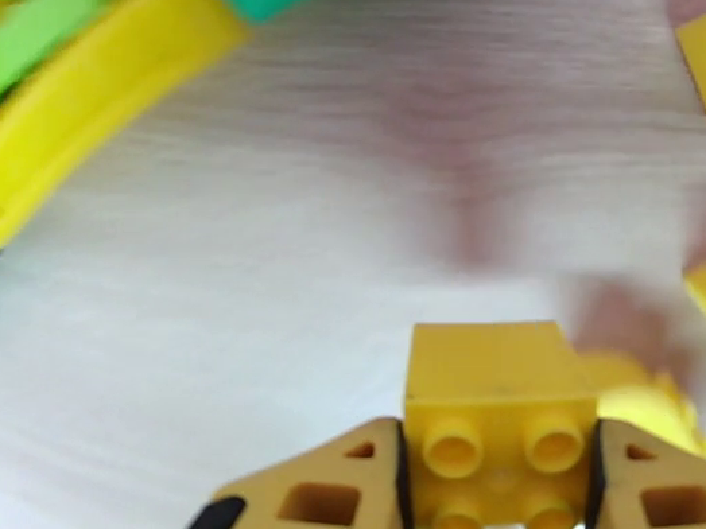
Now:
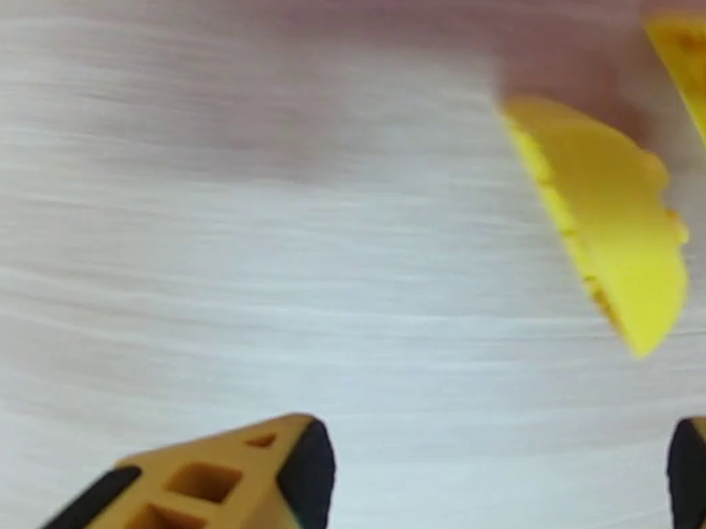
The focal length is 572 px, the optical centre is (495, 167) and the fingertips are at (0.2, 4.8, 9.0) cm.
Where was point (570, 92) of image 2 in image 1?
[625, 342]
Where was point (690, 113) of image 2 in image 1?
out of view
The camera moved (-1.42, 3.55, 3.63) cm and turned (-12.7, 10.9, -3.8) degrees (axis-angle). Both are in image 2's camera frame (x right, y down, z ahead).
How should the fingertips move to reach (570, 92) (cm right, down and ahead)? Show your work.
Same point in image 1: (625, 342)
Lens distortion: too large to triangulate
Depth ≈ 13.9 cm
Right of the camera = (x − centre x) × depth / focal length = (570 − 495) × 13.9 / 572 = 1.8 cm
Down from the camera = (y − centre y) × depth / focal length = (92 − 167) × 13.9 / 572 = -1.8 cm
From the fingertips = (right, down, depth) − fingertips = (1.8, -1.8, 13.9) − (0.2, 4.8, 9.0) = (1.6, -6.6, 4.9) cm
Is that point where the fingertips would close? no
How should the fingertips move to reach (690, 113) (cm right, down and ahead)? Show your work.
Same point in image 1: out of view, so can't triangulate
Depth ≈ 14.7 cm
Right of the camera ≈ 5.3 cm
Down from the camera ≈ -1.5 cm
From the fingertips = (right, down, depth) − fingertips = (5.3, -1.5, 14.7) − (0.2, 4.8, 9.0) = (5.1, -6.3, 5.7) cm
Is that point where the fingertips would close? no
